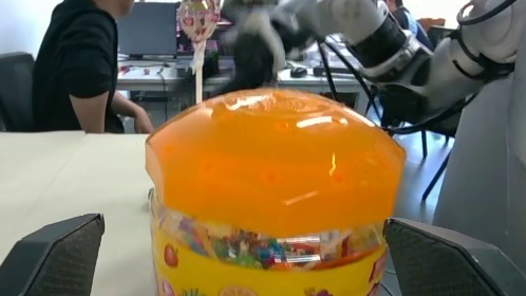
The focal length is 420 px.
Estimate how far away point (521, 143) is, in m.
0.322
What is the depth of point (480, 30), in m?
0.378
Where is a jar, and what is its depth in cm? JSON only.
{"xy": [276, 182], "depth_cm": 17.0}
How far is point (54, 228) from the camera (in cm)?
8.4
